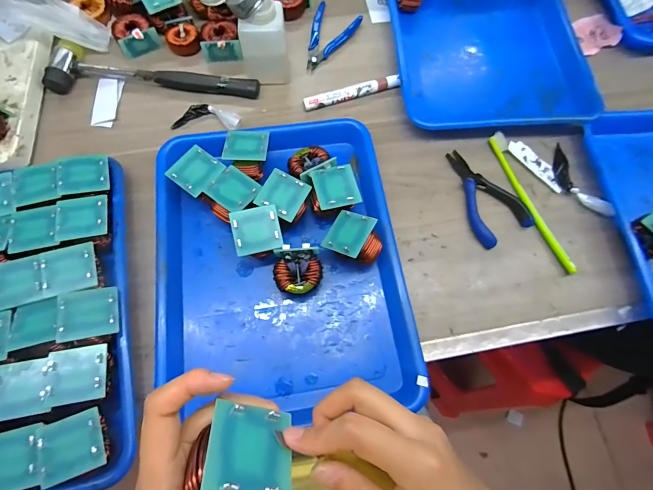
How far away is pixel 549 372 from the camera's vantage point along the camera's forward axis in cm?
59.1

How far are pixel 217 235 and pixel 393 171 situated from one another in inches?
8.93

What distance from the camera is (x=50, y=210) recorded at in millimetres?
354

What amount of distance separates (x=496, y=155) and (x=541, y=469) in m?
0.956

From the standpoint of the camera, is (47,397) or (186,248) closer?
(47,397)

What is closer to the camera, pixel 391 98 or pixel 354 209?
pixel 354 209

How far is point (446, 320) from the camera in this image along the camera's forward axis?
1.224 ft

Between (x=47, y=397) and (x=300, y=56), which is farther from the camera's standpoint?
(x=300, y=56)

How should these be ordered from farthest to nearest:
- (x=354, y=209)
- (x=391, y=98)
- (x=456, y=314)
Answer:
1. (x=391, y=98)
2. (x=354, y=209)
3. (x=456, y=314)

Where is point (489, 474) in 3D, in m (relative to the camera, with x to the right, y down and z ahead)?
(0.482, 0.681, 1.045)

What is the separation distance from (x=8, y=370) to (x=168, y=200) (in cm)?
20.4

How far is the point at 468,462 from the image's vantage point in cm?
110.3

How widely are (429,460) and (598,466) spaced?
1308 millimetres

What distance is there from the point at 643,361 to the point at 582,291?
1.441 feet

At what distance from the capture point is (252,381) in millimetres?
347

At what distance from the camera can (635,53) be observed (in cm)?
52.0

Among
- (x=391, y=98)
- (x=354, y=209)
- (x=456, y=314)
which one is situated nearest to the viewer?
(x=456, y=314)

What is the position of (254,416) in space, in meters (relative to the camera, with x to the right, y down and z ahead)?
(-0.039, 0.094, 0.194)

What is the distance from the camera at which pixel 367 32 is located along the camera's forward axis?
1.726 ft

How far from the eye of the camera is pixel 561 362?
0.585m

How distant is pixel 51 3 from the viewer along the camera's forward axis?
0.444m

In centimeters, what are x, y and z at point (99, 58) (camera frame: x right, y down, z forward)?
(-31.5, -25.9, 48.9)

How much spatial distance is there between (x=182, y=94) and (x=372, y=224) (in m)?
0.322
